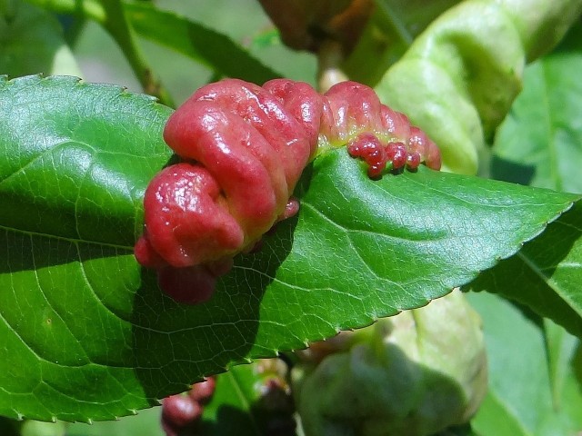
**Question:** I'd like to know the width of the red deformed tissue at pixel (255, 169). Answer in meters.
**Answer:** 0.017

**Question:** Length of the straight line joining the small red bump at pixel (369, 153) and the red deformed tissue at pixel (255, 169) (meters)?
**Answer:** 0.021

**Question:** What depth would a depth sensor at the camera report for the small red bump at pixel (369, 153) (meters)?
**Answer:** 0.161

